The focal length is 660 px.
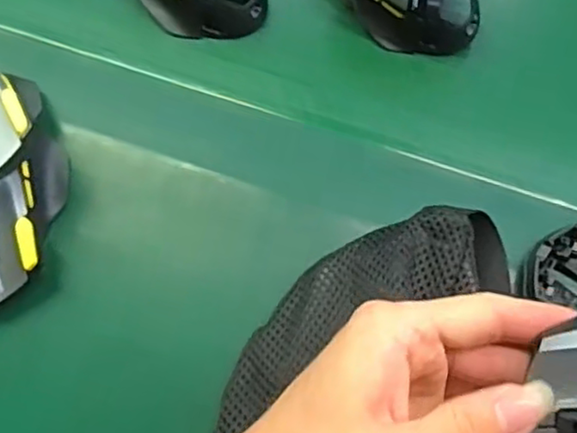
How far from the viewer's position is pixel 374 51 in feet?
1.449

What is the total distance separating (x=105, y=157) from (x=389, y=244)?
0.603 feet

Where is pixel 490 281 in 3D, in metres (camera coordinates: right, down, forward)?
(0.108, 0.034, 0.347)

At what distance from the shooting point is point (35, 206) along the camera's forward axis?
382mm

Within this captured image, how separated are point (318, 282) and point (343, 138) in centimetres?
10.2

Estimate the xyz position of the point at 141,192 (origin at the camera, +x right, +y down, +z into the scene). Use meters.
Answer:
(-0.086, -0.016, 0.404)

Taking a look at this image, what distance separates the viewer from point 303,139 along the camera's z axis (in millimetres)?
409

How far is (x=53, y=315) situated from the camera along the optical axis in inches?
15.37

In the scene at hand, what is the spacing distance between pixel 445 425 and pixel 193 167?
23.5 centimetres

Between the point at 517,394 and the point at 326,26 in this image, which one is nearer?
the point at 517,394

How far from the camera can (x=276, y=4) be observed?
460mm

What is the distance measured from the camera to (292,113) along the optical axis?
42.2cm

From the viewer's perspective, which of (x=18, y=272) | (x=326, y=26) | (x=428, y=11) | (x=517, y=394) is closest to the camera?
(x=517, y=394)

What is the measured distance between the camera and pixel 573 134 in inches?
16.31

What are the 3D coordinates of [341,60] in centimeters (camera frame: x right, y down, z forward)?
(3.7, -10.7, 44.2)

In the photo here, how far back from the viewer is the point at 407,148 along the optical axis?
41.2 centimetres

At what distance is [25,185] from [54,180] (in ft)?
0.076

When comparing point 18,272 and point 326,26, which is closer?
point 18,272

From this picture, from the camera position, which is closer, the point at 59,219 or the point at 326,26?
the point at 59,219

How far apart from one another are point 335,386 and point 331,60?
0.269 m

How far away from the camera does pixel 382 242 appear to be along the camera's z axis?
34.6 cm

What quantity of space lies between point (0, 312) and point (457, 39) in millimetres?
320

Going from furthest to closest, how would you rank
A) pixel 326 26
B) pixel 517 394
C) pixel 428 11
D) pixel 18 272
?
pixel 326 26, pixel 428 11, pixel 18 272, pixel 517 394
